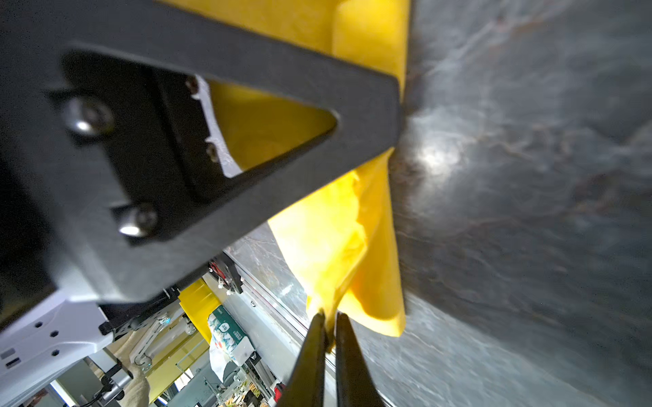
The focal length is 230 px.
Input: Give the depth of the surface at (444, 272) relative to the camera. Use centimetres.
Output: 7.9 centimetres.
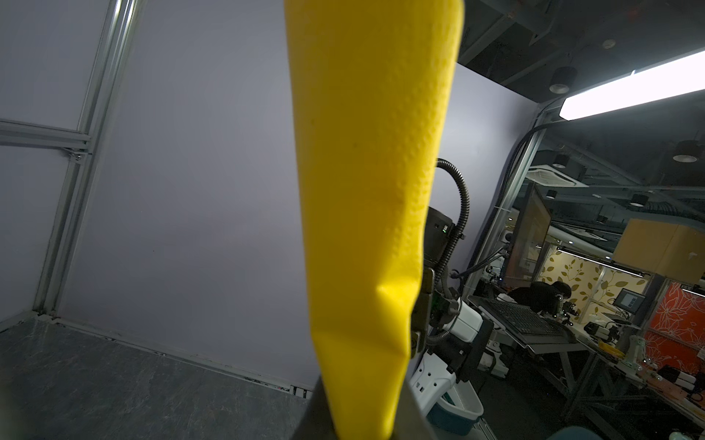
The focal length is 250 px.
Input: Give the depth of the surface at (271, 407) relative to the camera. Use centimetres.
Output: 58.5 centimetres.
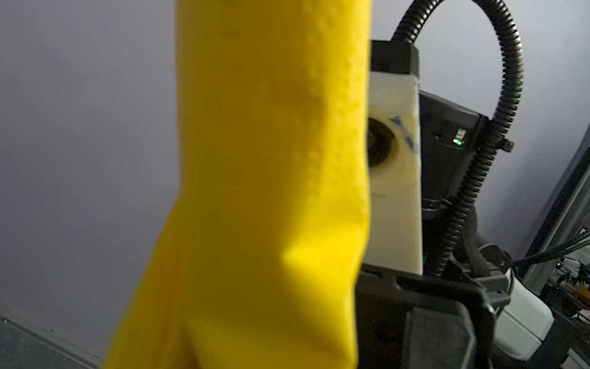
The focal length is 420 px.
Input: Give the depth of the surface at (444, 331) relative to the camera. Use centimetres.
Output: 14.4 centimetres.
